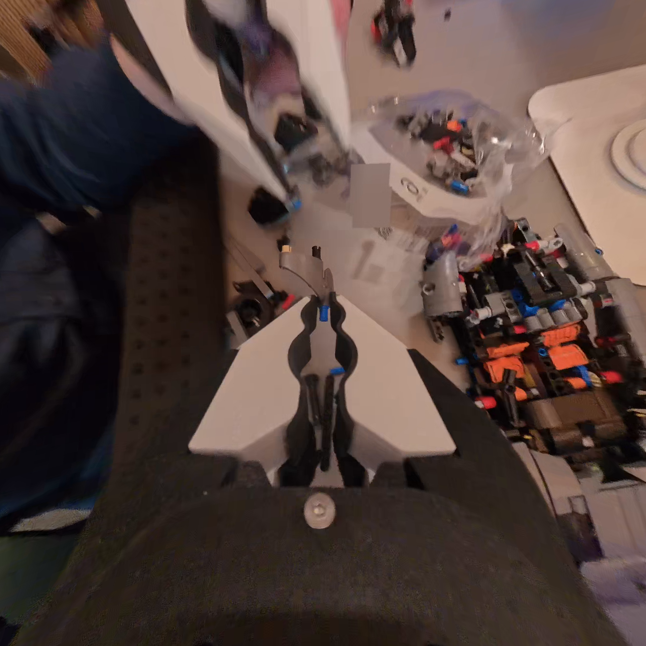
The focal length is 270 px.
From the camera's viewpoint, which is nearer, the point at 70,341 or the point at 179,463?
the point at 179,463

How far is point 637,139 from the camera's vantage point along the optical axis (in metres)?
0.24

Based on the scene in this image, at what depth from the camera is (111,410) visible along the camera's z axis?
0.34 meters

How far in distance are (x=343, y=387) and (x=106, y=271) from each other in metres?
0.44

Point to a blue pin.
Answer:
[324, 312]

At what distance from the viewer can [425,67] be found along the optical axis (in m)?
0.32

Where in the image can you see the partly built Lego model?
(545,332)

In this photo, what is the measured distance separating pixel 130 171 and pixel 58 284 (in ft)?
0.46

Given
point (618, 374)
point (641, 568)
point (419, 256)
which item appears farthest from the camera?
point (419, 256)

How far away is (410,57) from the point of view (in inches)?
12.20

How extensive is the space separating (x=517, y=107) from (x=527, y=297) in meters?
0.25

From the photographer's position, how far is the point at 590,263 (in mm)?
181

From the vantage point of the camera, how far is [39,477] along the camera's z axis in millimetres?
297

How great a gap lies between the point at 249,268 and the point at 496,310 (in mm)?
209

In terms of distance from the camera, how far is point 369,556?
0.144 feet

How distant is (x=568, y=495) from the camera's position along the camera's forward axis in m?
0.15

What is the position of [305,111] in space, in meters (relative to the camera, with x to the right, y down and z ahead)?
(-0.020, -0.241, 0.308)

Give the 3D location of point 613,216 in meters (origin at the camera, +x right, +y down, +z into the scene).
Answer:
(0.249, -0.091, 0.232)

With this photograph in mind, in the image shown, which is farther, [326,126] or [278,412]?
[326,126]
